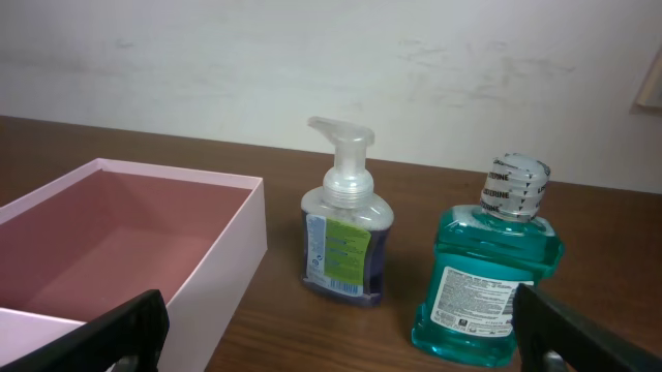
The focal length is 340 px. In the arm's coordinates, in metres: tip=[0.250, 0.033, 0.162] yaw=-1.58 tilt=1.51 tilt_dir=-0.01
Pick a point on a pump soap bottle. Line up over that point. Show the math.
Pump soap bottle: pixel (347, 223)
Going straight down, the gripper lands: below the picture
Error right in the picture ≈ 0.018 m
Error up in the picture ≈ 0.157 m
Picture right, in the arm's axes = (cos(yaw), sin(yaw)) = (cos(-1.58), sin(-1.58)) = (-0.009, -1.000)
Picture up, in the arm's axes = (-sin(yaw), cos(yaw)) = (1.000, -0.009)
Move = error right × picture right + error up × picture up = 0.018 × (-0.009, -1.000) + 0.157 × (1.000, -0.009) = (0.157, -0.019) m
Target = tip + move = (0.250, 0.033) + (0.157, -0.019) = (0.407, 0.014) m
Length of the move = √(0.157² + (-0.019)²) = 0.158 m
Lined up already (within 0.02 m)? 0.158 ≥ 0.02, so no
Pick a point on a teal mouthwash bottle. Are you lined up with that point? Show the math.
Teal mouthwash bottle: pixel (494, 274)
Going straight down, the gripper lands: below the picture
Error right in the picture ≈ 0.109 m
Error up in the picture ≈ 0.095 m
Picture right, in the arm's axes = (cos(yaw), sin(yaw)) = (cos(-1.58), sin(-1.58)) = (-0.009, -1.000)
Picture up, in the arm's axes = (-sin(yaw), cos(yaw)) = (1.000, -0.009)
Move = error right × picture right + error up × picture up = 0.109 × (-0.009, -1.000) + 0.095 × (1.000, -0.009) = (0.094, -0.110) m
Target = tip + move = (0.250, 0.033) + (0.094, -0.110) = (0.344, -0.077) m
Length of the move = √(0.094² + (-0.110)²) = 0.145 m
Lined up (within 0.02 m)? 0.145 ≥ 0.02, so no
